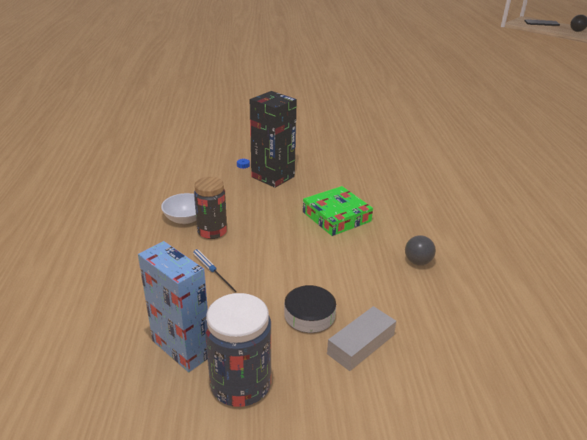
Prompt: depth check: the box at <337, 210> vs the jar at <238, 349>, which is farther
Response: The box

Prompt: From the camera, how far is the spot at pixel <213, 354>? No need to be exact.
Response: 28 inches

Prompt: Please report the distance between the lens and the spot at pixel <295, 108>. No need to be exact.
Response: 47 inches

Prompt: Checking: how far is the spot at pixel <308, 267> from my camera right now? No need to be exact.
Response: 40 inches

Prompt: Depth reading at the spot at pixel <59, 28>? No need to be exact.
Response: 93 inches

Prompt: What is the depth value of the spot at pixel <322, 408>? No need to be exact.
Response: 30 inches

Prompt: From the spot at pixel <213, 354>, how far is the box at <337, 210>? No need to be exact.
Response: 19 inches

